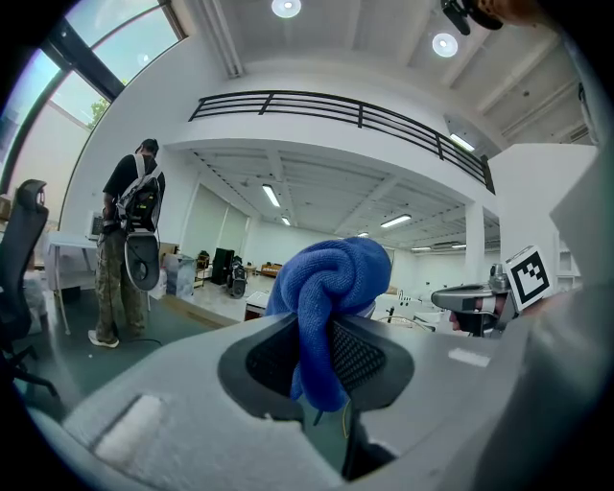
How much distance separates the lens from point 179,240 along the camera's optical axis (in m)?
2.55

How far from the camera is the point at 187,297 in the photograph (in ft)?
7.62

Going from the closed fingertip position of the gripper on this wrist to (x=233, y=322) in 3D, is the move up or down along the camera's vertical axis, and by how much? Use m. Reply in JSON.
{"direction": "down", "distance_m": 1.151}

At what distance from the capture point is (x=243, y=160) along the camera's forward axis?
2462mm

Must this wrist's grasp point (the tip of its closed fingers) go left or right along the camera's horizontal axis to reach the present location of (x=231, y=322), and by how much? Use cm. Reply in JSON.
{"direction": "left", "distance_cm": 115.7}

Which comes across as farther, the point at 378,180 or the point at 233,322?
the point at 378,180

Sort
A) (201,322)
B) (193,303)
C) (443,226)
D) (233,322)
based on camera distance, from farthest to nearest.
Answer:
1. (443,226)
2. (193,303)
3. (233,322)
4. (201,322)

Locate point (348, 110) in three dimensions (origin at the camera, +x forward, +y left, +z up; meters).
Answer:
(1.761, -0.631, 2.076)

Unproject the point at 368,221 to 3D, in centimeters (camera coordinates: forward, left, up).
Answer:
(450.2, -197.1, 71.4)

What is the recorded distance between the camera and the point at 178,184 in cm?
220.2

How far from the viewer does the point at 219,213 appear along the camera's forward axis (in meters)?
3.98

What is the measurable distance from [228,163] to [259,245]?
13.237 feet

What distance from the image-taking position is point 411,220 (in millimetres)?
3535

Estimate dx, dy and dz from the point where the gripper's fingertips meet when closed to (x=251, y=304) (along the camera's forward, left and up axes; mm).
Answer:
(1284, 599, -592)

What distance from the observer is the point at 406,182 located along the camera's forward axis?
211.5 cm

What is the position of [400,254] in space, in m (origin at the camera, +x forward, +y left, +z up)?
(6.586, -4.637, -0.593)

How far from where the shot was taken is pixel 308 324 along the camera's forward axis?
0.297 feet

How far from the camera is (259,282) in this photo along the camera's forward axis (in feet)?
16.66

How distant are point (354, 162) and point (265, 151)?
4.758 feet

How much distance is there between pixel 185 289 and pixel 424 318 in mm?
4115

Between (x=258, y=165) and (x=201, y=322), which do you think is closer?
(x=201, y=322)

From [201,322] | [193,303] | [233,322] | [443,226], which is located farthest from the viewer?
[443,226]

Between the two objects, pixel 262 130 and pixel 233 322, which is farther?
pixel 233 322

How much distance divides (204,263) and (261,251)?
2.90 m

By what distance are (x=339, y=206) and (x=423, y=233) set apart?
3.31 metres

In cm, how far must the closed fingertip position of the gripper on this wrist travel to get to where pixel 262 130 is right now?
213.6

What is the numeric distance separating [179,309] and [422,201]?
15.344 feet
